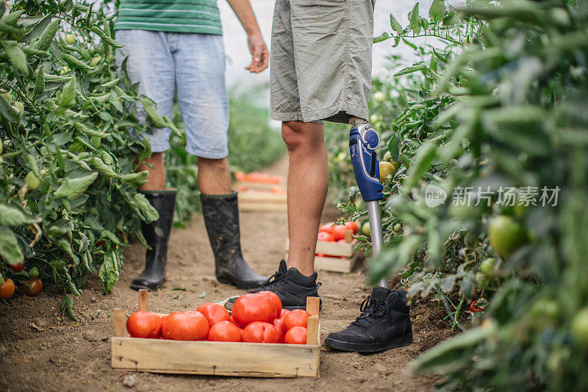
In this image, the depth of the red tomato at (185, 326) is roughly 5.4ft.
In this image, the depth of the wooden crate at (215, 352) is roughly 5.3ft.
In this image, the depth of the pile of red tomatoes at (226, 325) is roughly 5.5ft.
In this image, the depth of the black rubber boot at (156, 240) is roughly 8.0ft.
